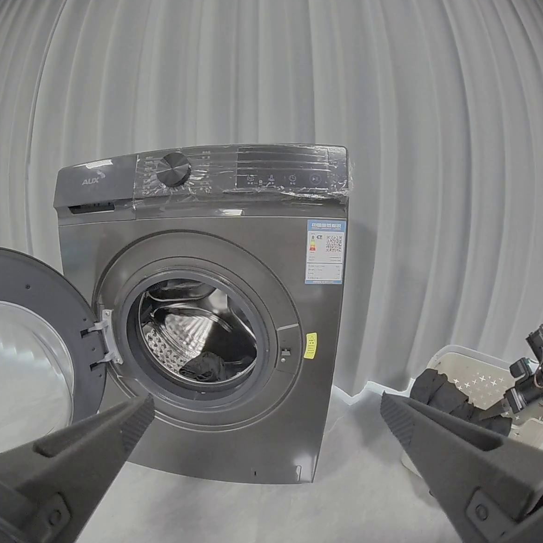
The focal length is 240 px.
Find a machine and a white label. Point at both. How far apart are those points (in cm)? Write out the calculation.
Machine: pixel (189, 221), depth: about 40.2 cm
White label: pixel (326, 236), depth: about 39.7 cm
Difference in the image plane: about 23.4 cm
Depth difference = 40.2 - 39.7 = 0.5 cm
Distance = sqrt(difference in the image plane^2 + depth difference^2) = sqrt(23.4^2 + 0.5^2) = 23.4 cm
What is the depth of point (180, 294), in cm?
76.3
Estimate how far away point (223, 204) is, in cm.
39.1
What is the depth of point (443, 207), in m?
0.731
